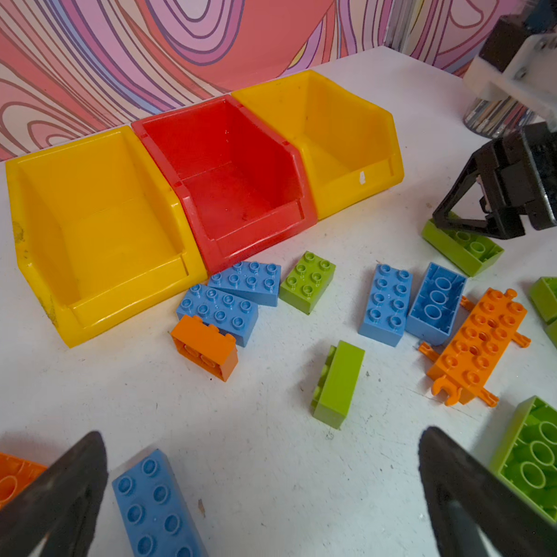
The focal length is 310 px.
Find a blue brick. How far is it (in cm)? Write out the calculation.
Pixel: (160, 527)
Endpoints: (125, 527), (184, 502)
Apparent size = √((184 − 125)² + (527 − 502)²) = 64 px
True size ≈ 3.6 cm
Distance from the camera = focal length × true size ÷ apparent size = 310 × 3.6 ÷ 64 = 17.4 cm
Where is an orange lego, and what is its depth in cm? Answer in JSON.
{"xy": [460, 372], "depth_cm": 22.8}
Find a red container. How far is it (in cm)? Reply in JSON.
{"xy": [231, 169], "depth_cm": 40.8}
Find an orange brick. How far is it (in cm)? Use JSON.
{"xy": [206, 346], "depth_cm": 23.2}
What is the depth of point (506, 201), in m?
0.241
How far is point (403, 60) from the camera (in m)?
0.616
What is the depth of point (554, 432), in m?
0.204
